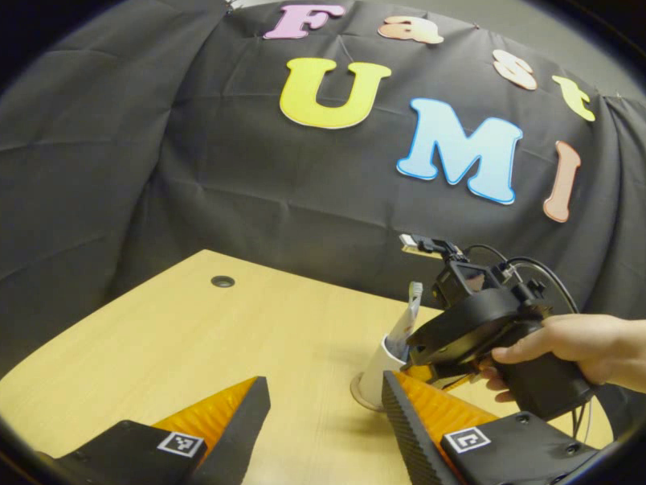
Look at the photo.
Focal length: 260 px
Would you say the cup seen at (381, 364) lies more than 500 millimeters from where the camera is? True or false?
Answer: false
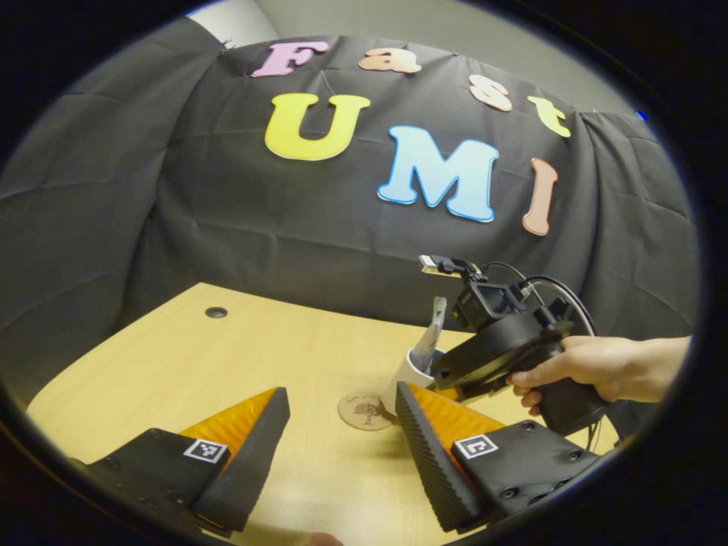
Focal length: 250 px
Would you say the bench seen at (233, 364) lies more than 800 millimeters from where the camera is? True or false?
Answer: false
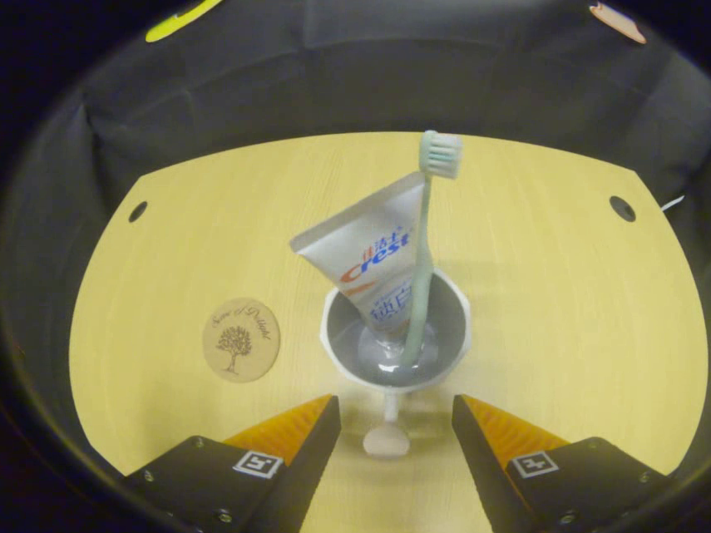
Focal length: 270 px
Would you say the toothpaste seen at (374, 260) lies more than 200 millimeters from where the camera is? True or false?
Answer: false
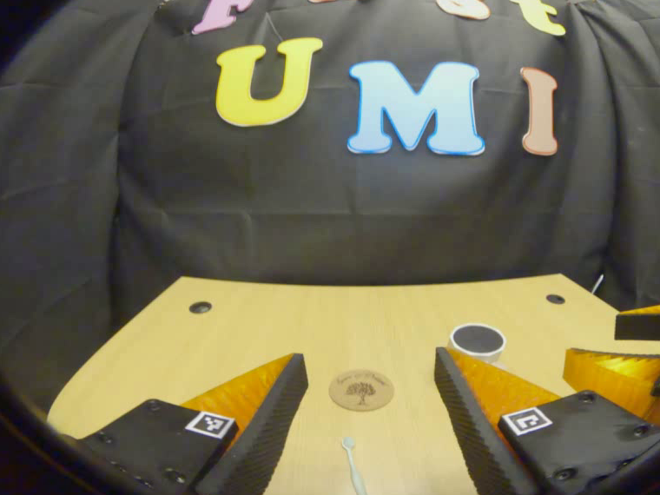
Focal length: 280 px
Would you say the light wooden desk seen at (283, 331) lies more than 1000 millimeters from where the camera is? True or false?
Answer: false
